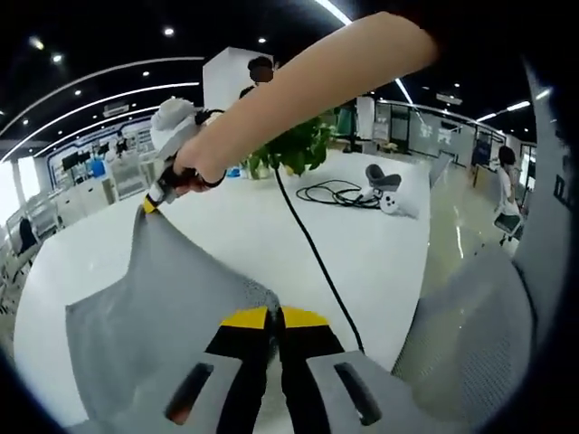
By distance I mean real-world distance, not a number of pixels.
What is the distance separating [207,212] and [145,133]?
642.8cm

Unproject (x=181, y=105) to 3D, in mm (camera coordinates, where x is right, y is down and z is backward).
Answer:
(-134, -152, -195)

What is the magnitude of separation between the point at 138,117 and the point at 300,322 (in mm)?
7011

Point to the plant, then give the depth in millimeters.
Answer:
(298, 149), 639 millimeters

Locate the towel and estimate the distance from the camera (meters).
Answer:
(154, 307), 0.225 meters

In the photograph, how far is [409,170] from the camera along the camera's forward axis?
1.11 meters

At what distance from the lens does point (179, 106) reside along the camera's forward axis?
19.4cm

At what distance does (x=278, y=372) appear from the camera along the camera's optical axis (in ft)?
0.58

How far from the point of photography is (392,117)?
503.6 centimetres

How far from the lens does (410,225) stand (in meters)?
0.46

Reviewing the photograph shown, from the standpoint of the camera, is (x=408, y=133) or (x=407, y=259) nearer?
(x=407, y=259)

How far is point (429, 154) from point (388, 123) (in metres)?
1.75

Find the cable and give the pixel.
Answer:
(317, 257)

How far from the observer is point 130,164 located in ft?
6.27

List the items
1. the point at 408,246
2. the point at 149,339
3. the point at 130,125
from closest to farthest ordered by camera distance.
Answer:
the point at 149,339 → the point at 408,246 → the point at 130,125

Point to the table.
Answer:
[362, 235]

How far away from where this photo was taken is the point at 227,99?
9.132 feet

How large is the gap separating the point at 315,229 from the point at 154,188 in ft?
1.20

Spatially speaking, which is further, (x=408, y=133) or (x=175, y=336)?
(x=408, y=133)

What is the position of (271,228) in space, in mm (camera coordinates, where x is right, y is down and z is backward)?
(-26, 22, -478)

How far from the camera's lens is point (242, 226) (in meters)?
0.49
